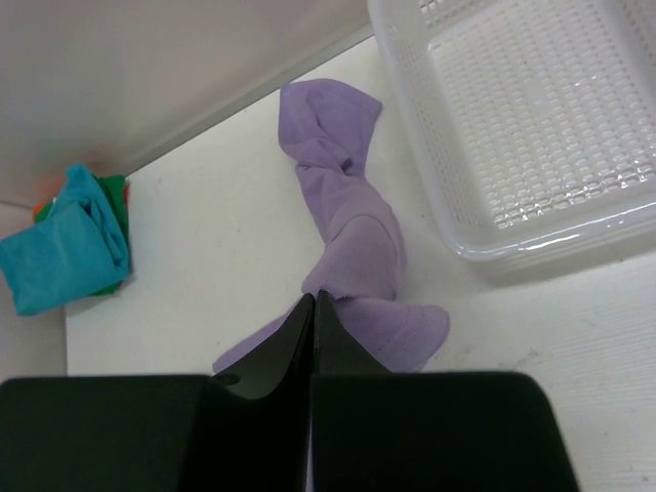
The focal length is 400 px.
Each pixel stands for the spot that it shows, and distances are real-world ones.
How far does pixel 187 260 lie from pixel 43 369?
0.46m

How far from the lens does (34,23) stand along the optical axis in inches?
18.88

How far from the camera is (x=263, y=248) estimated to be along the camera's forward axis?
0.60 m

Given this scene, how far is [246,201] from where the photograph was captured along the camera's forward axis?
62.7 cm

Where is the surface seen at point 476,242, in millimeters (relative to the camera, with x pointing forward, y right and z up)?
(387, 141, 7)

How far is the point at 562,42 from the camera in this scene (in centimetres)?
45.0

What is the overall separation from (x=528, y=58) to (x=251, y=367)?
1.697ft

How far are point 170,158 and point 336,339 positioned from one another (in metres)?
0.72

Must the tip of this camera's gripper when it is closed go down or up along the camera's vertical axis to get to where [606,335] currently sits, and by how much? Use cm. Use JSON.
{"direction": "down", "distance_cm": 6.5}

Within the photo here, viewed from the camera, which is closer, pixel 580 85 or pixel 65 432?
pixel 65 432

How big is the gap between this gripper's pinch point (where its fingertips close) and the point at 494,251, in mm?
251

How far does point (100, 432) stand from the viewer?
31 mm

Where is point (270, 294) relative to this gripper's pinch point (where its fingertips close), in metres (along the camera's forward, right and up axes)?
(0.432, -0.081, -0.046)

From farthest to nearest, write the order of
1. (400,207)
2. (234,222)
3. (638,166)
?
(234,222), (400,207), (638,166)

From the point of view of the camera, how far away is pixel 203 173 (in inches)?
26.84

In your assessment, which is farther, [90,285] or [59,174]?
[59,174]

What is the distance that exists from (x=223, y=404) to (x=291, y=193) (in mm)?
562

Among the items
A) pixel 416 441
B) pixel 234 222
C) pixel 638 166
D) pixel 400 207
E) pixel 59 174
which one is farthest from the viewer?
pixel 59 174

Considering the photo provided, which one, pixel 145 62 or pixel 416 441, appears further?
pixel 145 62

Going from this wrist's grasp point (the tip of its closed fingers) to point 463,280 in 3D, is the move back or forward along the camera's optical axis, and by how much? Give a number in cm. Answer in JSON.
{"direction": "forward", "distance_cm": 31.1}

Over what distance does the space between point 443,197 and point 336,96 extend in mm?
253

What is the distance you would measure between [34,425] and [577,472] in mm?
481

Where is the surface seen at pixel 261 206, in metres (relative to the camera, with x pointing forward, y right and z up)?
(0.612, -0.103, 0.065)

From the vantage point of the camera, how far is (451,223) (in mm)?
376

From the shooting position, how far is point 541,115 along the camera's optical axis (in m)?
0.45

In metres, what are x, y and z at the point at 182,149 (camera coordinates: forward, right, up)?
(0.715, -0.262, 0.179)

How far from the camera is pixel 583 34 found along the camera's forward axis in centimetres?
44.2
